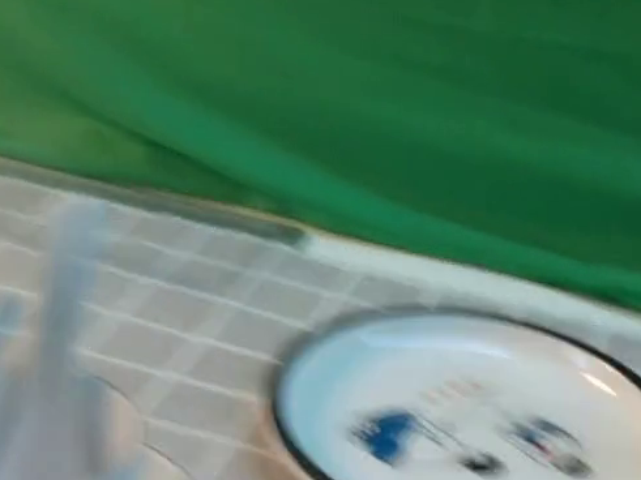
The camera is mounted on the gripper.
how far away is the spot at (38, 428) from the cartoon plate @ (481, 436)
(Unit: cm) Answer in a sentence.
In the real scene, the cartoon plate @ (481, 436) and the spot at (38, 428) are separated by 22.6 centimeters, point to point.
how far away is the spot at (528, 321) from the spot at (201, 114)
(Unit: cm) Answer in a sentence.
In the real scene, the spot at (201, 114) and the spot at (528, 321) are separated by 24.2 centimeters, point to point.
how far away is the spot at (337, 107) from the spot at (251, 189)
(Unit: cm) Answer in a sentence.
In the real scene, the spot at (251, 189) and the spot at (337, 107) are separated by 7.6 centimeters, point to point.
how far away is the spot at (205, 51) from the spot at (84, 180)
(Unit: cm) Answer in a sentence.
In the real scene, the spot at (84, 180) and the spot at (205, 51) are separated by 11.5 centimeters, point to point.
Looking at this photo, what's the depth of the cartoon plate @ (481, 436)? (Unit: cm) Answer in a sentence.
The range from the camera to the cartoon plate @ (481, 436) is 54.1 centimeters.
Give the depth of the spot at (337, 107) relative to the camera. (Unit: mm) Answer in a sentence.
Looking through the camera, the spot at (337, 107) is about 712 millimeters away.
